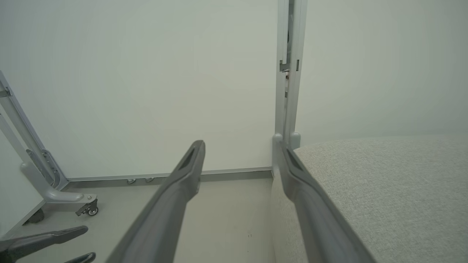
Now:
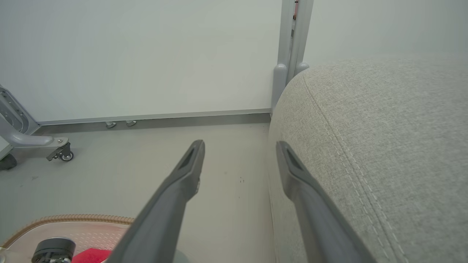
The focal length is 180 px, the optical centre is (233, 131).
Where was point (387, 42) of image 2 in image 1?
[359, 115]
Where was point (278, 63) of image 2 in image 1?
[276, 132]
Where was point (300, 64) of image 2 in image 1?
[293, 133]
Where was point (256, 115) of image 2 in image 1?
[259, 173]
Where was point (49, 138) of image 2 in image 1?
[80, 195]
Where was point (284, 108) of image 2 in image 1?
[279, 181]
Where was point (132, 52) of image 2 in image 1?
[161, 126]
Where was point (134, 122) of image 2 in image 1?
[152, 178]
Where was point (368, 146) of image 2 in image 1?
hidden
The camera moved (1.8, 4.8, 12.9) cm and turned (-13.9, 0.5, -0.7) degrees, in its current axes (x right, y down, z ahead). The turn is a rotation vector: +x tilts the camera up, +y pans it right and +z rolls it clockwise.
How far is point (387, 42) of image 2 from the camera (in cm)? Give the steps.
Match in image 1: (359, 115)
Lens distortion: too large to triangulate
Depth by eye ≈ 48.7 cm
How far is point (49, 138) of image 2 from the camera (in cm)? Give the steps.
Match in image 1: (80, 195)
Lens distortion: too large to triangulate
Depth by eye ≈ 58.3 cm
